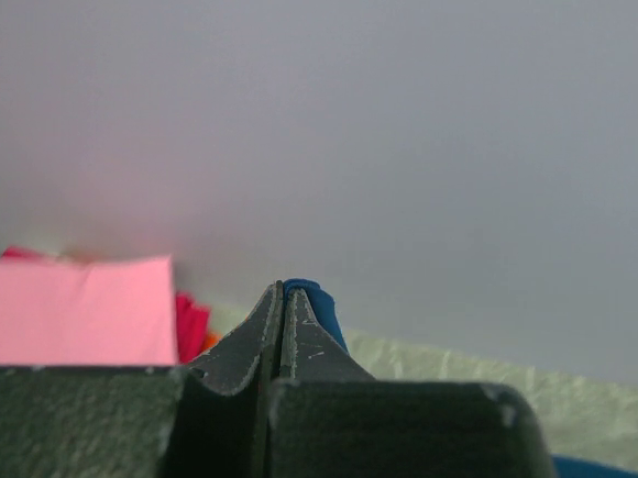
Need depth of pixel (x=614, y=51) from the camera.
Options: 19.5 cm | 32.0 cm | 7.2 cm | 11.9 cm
32.0 cm
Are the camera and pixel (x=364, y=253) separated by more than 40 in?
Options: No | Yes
No
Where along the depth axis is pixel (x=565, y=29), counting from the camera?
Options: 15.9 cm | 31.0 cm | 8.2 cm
31.0 cm
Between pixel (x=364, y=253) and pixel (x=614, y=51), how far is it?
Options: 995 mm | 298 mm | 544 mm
298 mm
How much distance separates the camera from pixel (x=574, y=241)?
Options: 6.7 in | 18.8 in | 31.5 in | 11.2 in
18.8 in
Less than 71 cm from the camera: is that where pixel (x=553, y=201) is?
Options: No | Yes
Yes
